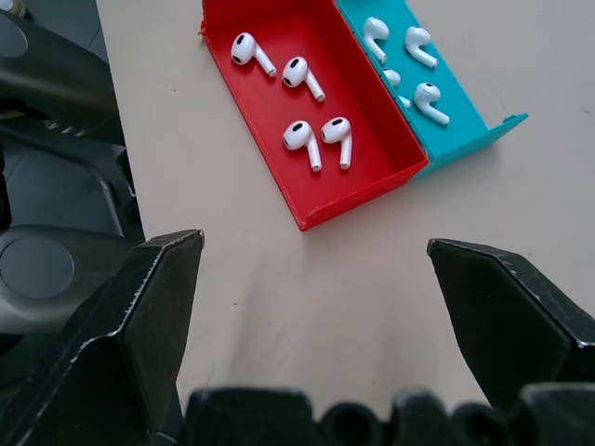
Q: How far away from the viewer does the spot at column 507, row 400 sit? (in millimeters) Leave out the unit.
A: 70
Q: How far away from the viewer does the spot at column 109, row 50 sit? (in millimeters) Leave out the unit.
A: 230
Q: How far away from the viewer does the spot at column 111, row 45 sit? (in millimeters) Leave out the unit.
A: 231
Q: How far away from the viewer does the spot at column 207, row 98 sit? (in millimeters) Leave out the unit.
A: 229
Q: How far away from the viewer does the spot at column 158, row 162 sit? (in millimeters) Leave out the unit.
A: 213
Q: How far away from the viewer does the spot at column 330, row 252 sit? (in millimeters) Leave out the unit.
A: 210
